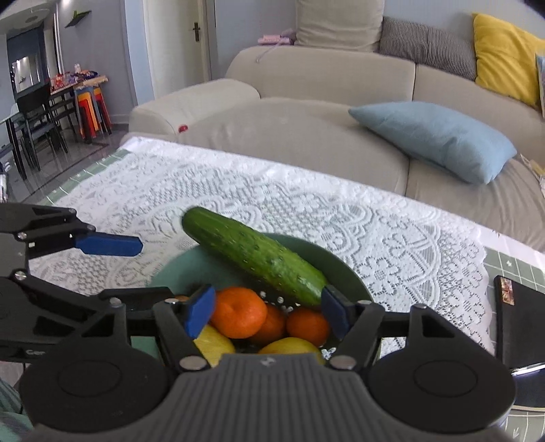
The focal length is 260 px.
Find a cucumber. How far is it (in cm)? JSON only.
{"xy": [260, 255], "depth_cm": 21.5}
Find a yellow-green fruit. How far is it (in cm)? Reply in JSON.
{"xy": [213, 344], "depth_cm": 18.6}
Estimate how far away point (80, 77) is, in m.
1.720
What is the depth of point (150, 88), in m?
2.013
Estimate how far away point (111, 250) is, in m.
0.176
